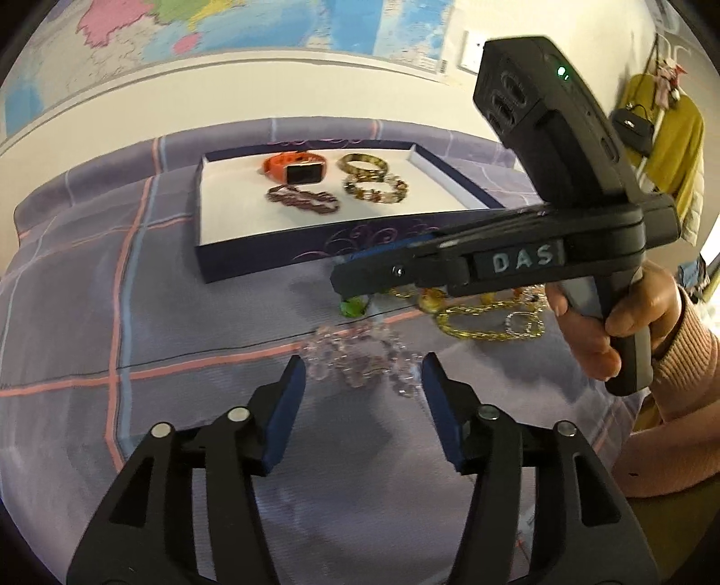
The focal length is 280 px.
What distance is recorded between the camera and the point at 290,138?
34.8 cm

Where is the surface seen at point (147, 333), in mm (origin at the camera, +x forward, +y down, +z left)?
(130, 26, 131)

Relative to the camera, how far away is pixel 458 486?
0.107 m

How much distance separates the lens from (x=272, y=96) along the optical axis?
0.309m

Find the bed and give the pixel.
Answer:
(90, 315)

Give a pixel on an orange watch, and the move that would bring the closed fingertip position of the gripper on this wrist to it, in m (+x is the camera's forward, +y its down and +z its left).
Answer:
[295, 169], offset (0.127, -0.158, 0.068)

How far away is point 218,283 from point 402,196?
20.5 centimetres

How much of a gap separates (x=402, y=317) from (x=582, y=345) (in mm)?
113

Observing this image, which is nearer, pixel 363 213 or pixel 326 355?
pixel 326 355

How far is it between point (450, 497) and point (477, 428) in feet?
0.221

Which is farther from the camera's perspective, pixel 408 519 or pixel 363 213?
pixel 363 213

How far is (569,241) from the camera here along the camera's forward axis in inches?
2.59

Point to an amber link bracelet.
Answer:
(376, 189)

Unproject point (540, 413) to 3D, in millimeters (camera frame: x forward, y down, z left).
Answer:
(139, 80, -115)

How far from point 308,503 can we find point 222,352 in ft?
0.300

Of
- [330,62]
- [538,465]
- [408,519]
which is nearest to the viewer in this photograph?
[538,465]

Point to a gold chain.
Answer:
[486, 322]

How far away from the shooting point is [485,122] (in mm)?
490

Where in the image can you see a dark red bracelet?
(302, 200)

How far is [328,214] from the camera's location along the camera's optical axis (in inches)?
9.58

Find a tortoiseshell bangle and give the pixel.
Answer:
[362, 162]

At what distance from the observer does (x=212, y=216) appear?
0.213 m

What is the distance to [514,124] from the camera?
103 millimetres
